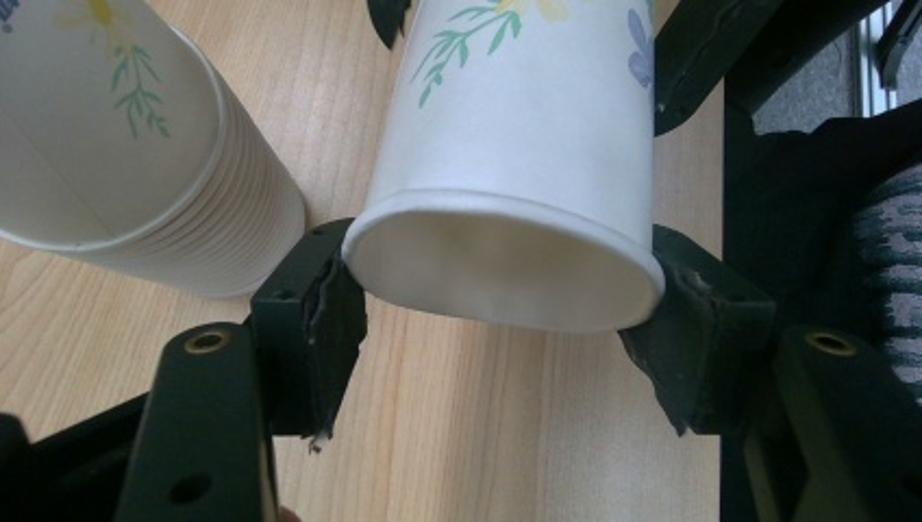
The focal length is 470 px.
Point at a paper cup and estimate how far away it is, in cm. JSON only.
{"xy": [509, 203], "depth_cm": 6.4}
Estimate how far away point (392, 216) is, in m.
0.072
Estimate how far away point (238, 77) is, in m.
0.240
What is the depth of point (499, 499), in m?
0.211
